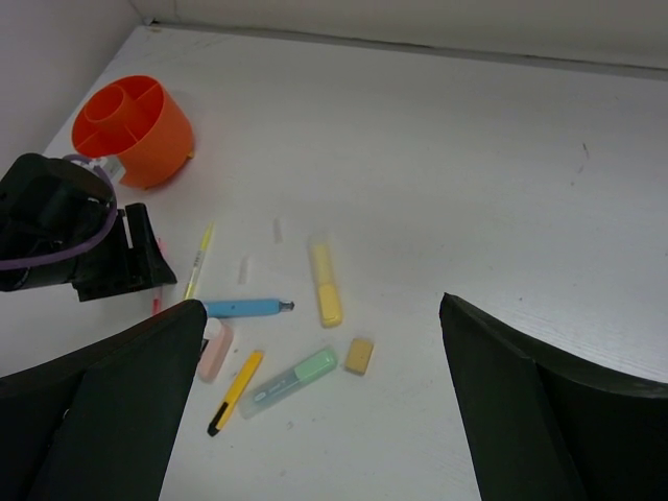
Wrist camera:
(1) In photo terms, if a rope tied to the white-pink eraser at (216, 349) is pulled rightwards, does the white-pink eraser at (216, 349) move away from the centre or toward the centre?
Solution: toward the centre
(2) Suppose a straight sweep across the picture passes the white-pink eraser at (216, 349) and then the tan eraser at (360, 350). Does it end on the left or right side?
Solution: right
